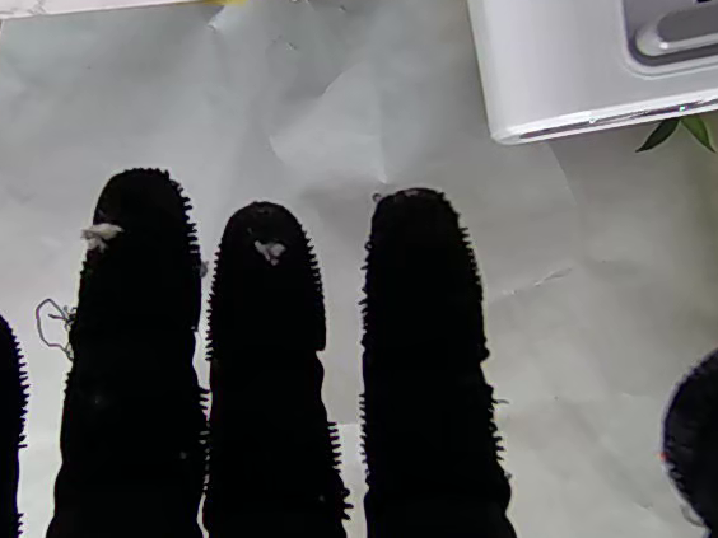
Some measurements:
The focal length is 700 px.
1. Could you estimate how far the point at x=84, y=88 is from the camera, in m? Reply in plain English.
0.780 m.
2. Could you estimate how far the point at x=549, y=309 is from the camera, in m? Reply in plain English.
0.917 m.
3. Could you estimate how far the point at x=709, y=327 is from the camera, in m? Reply in plain English.
1.022 m.
4. Could you estimate how far the point at x=523, y=459 is from the camera, in m? Reply in plain English.
0.894 m.
5. Could you estimate how far the point at x=47, y=61 is from the camera, in m? Reply in plain English.
0.756 m.
6. Could you estimate how far the point at x=581, y=216 is from the camera, in m? Reply in plain English.
0.944 m.
7. Please tell me the depth of the point at x=618, y=68 as seen from the camera. Report lengths in m. Reply in plain English.
Roughly 0.239 m from the viewpoint.
8. What's the 3D distance the point at x=549, y=309 to the point at x=84, y=88, in m? Reply in plain English.
My estimate is 0.631 m.
